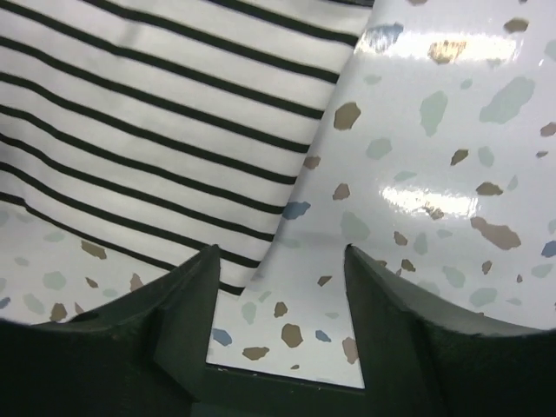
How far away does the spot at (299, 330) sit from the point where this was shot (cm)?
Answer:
22.8 cm
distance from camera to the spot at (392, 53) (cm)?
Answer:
17.1 cm
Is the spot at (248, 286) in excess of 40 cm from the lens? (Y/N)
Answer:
N
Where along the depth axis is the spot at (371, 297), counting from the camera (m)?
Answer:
0.103 m
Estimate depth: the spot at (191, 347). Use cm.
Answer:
10.1 cm
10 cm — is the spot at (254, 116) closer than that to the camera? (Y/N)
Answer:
N
